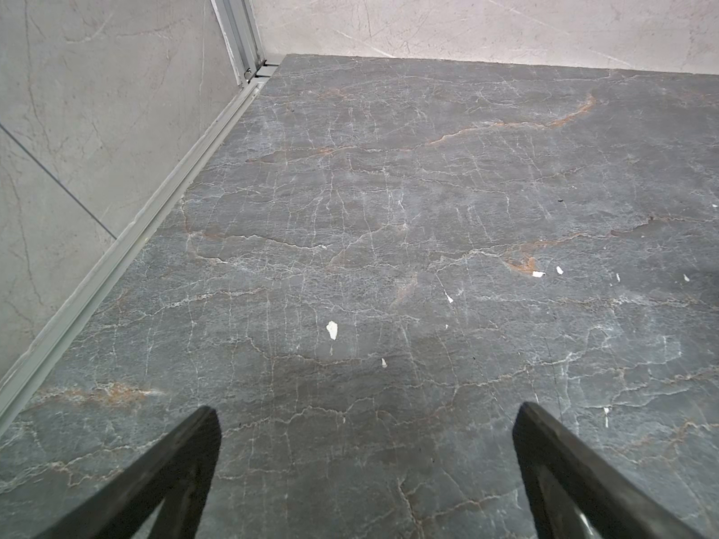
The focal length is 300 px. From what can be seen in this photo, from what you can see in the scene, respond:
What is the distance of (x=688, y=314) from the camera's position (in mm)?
166

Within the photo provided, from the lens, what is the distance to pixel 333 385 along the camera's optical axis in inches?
6.27

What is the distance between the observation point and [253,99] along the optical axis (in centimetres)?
32.0

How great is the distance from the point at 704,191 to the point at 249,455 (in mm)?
339

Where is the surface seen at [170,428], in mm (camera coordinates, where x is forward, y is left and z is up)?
(154, 92, -73)

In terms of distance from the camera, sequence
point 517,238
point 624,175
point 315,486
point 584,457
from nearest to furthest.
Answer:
1. point 584,457
2. point 315,486
3. point 517,238
4. point 624,175

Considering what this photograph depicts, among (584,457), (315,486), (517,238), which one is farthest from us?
(517,238)

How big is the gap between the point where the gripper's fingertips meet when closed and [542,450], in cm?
4.9

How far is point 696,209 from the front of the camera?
0.670 feet

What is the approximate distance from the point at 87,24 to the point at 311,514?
348 millimetres

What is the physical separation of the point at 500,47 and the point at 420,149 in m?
0.208

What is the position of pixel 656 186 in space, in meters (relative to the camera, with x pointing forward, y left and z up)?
(0.218, -0.223, 0.058)

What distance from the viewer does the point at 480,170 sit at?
0.783 ft

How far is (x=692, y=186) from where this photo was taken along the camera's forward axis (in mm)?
216

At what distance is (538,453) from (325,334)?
0.115m

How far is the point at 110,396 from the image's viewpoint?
16.4 centimetres

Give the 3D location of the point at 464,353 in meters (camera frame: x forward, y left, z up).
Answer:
(0.163, -0.057, -0.042)

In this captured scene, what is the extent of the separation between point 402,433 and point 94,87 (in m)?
0.330

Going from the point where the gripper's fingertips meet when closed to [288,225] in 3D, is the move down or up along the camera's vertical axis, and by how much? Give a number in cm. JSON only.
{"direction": "up", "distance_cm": 7.7}

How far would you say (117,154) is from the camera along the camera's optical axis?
268 millimetres

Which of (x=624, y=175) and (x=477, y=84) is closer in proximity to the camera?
(x=624, y=175)

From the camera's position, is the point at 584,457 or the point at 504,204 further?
the point at 504,204

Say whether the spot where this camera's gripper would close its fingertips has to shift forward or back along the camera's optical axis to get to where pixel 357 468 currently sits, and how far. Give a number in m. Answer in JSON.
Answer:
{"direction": "forward", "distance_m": 0.044}

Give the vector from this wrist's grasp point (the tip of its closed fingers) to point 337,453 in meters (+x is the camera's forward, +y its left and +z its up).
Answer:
(0.047, 0.012, -0.032)

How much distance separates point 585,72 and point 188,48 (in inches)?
17.00

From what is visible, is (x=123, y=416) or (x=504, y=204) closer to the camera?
(x=123, y=416)

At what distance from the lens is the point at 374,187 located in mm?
235
